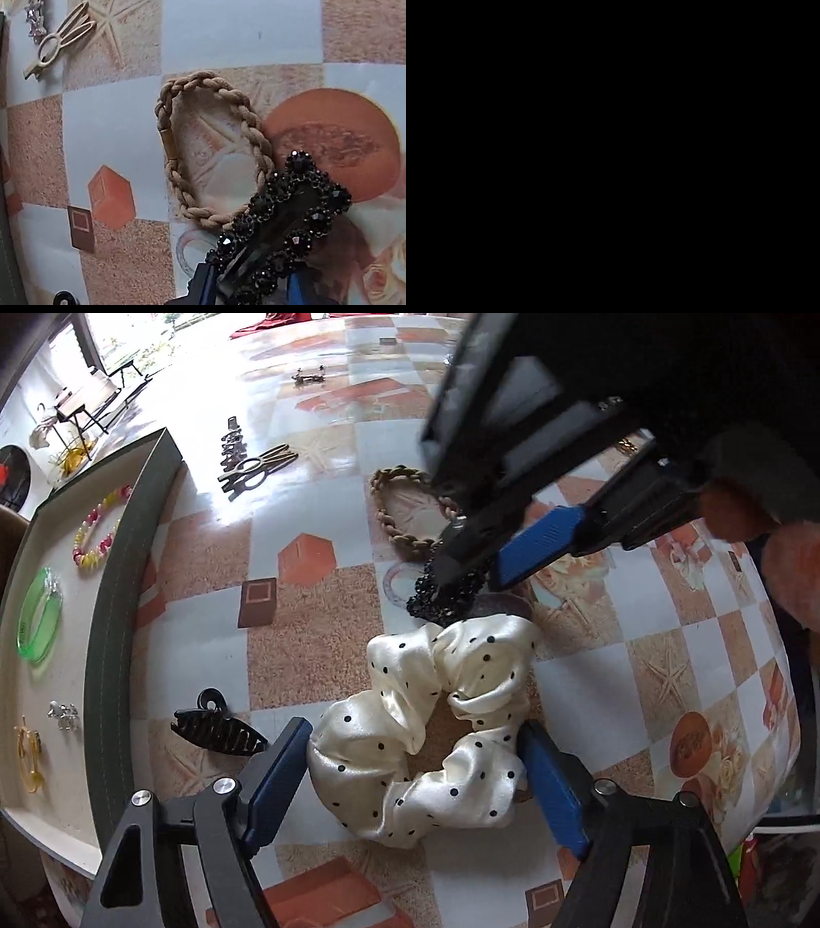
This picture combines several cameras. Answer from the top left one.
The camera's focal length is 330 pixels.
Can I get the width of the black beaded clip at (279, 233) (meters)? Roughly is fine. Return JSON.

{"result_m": 0.03}

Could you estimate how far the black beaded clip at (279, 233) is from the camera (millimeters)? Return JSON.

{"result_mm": 112}

